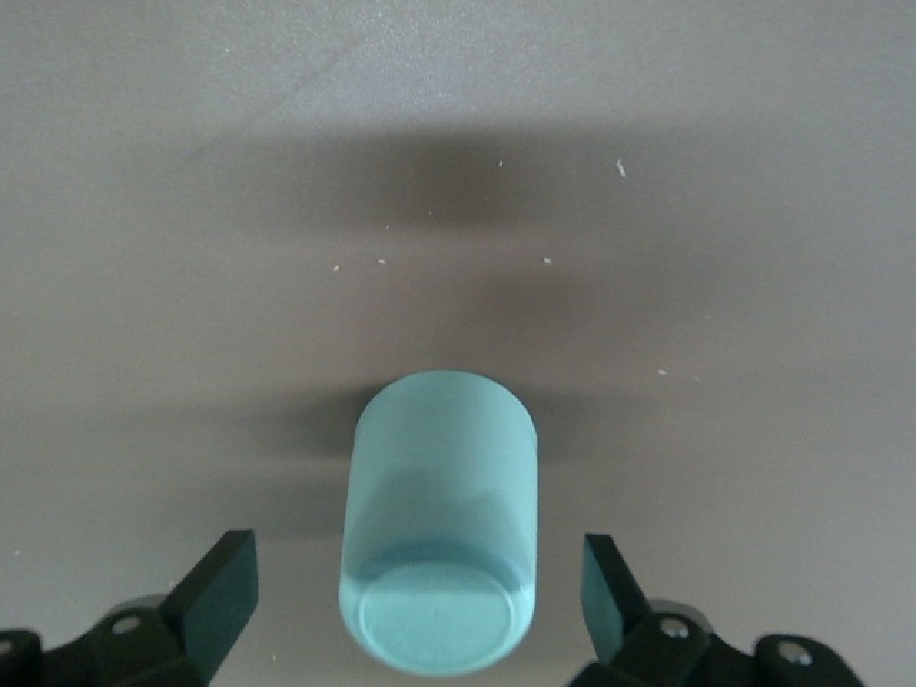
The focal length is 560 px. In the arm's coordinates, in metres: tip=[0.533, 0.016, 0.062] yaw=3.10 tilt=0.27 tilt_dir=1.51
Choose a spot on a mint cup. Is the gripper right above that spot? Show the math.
Mint cup: pixel (442, 487)
Going straight down, the gripper lands at: (425, 547)
Error right in the picture ≈ 0.005 m
Error up in the picture ≈ 0.014 m
Picture right, in the arm's axes = (cos(yaw), sin(yaw)) = (cos(3.10), sin(3.10)) = (-0.999, 0.042)
Picture up, in the arm's axes = (-sin(yaw), cos(yaw)) = (-0.042, -0.999)
Move = error right × picture right + error up × picture up = 0.005 × (-0.999, 0.042) + 0.014 × (-0.042, -0.999) = (-0.006, -0.014) m
Target = tip + move = (0.533, 0.016) + (-0.006, -0.014) = (0.527, 0.002) m
Distance to move = √((-0.006)² + (-0.014)²) = 0.015 m
Lined up (within 0.02 m)? 0.015 < 0.02, so yes
